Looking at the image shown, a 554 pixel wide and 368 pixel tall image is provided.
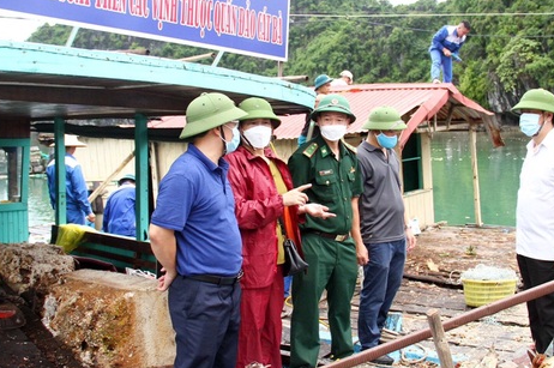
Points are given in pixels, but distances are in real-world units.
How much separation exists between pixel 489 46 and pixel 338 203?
64691 mm

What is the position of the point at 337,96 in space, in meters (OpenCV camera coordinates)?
(0.45, -0.65, 5.08)

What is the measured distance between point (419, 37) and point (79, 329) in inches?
2931

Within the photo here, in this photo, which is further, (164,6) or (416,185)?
(416,185)

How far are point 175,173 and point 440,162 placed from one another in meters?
46.4

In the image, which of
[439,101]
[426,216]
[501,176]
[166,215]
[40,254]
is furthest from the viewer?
[501,176]

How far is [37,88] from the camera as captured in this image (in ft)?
16.3

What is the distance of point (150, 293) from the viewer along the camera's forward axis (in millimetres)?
4567

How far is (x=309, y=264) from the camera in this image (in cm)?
478

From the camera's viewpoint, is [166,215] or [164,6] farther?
[164,6]

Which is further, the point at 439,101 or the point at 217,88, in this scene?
the point at 439,101

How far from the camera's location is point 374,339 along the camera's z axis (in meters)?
5.46

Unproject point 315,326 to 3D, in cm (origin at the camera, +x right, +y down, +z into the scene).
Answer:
(27, 98, 479)

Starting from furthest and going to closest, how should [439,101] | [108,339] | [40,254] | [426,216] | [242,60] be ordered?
[242,60] > [426,216] > [439,101] > [40,254] > [108,339]

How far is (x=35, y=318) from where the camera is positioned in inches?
187

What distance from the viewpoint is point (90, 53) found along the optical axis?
3978 mm

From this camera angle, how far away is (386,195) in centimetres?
561

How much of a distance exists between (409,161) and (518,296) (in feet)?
40.0

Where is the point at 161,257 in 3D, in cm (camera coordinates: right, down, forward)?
(-60, 38, 364)

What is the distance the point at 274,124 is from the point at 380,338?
2.27 meters

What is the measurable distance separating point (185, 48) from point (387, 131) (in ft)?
125

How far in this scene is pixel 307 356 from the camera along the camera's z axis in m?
4.78

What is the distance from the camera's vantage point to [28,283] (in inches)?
201
